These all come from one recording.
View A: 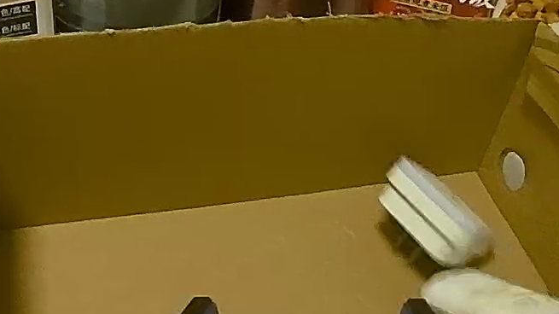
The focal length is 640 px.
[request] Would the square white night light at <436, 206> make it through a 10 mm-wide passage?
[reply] Nope.
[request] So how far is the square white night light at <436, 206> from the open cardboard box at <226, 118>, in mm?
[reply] Approx. 121 mm.
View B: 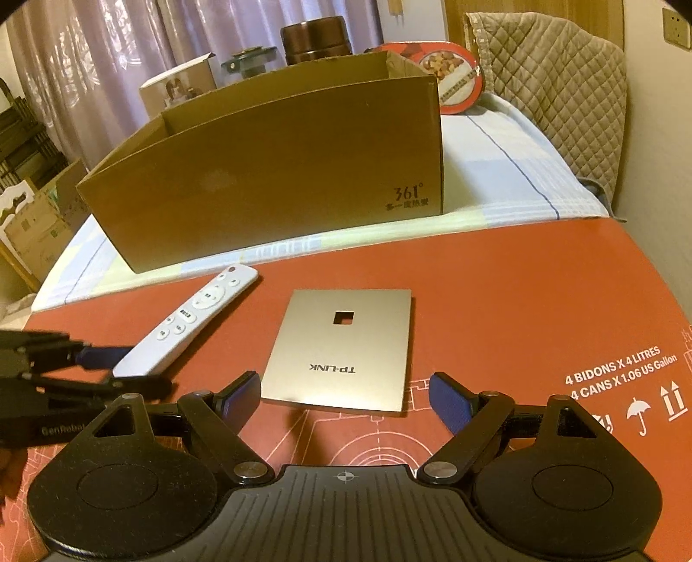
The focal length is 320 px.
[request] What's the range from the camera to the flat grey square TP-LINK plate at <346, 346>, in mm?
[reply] Approx. 194 mm.
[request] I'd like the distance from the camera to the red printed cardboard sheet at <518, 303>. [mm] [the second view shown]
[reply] Approx. 198 mm.
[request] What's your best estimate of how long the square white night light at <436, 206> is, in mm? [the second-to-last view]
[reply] Approx. 70 mm.
